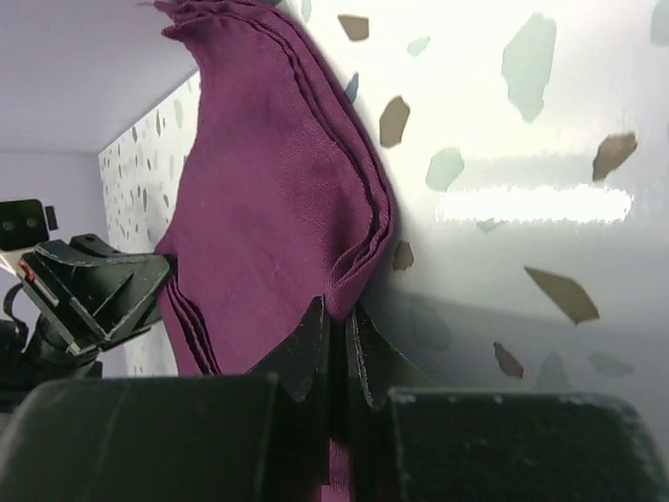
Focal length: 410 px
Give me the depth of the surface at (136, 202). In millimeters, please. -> 437
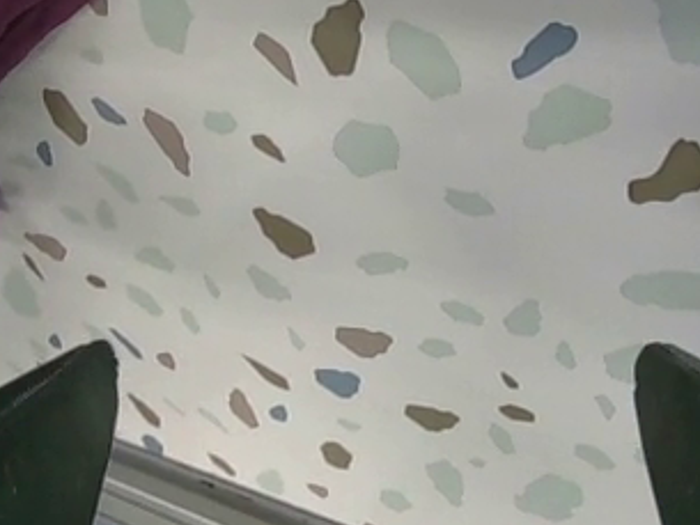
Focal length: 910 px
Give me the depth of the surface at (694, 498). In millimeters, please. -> 123
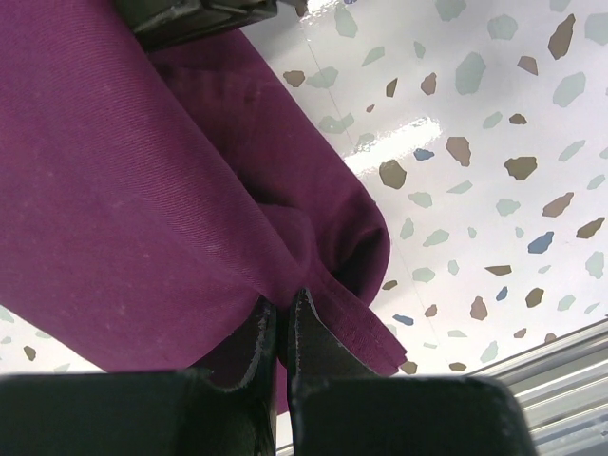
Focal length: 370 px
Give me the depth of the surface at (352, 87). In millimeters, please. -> 197
